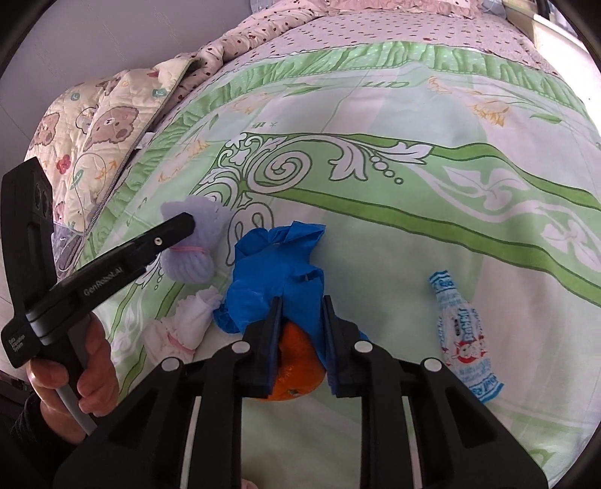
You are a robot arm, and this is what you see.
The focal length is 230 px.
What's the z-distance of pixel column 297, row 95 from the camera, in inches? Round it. 12 in.
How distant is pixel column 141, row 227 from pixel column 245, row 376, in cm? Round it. 34 cm
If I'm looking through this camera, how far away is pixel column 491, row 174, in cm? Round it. Its depth is about 13 cm.
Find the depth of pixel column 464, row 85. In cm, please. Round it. 19 cm from the camera.
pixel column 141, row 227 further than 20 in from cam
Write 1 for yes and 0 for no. 0
